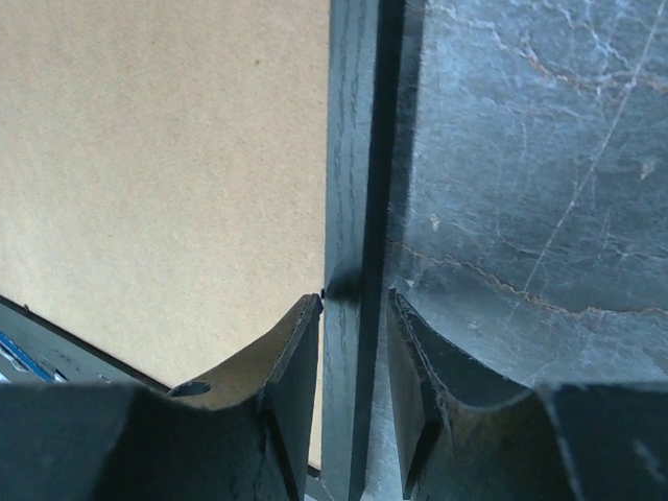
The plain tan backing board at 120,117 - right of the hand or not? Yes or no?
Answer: no
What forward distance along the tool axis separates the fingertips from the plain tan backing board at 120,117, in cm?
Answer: Close to 7.4 cm.
